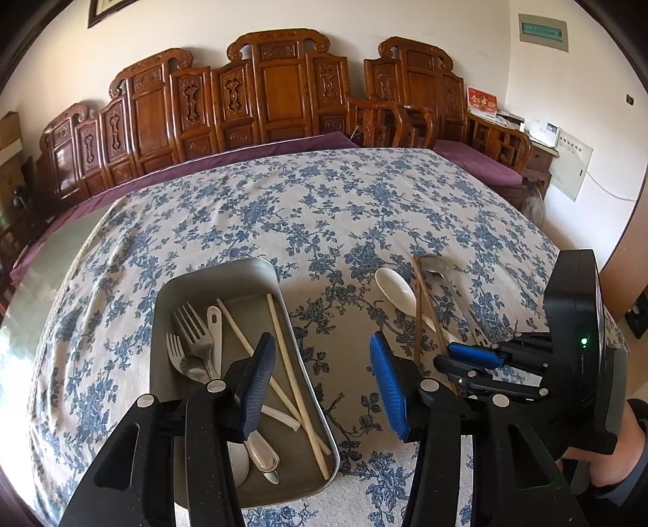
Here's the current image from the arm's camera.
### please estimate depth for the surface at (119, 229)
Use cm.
39.9 centimeters or so.

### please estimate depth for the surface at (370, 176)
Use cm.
49.9 centimeters or so.

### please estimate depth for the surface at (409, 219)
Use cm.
38.2 centimeters or so.

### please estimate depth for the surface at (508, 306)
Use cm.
25.3 centimeters or so.

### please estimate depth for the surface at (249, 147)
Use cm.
105.0 centimeters or so.

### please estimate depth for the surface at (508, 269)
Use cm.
29.9 centimeters or so.

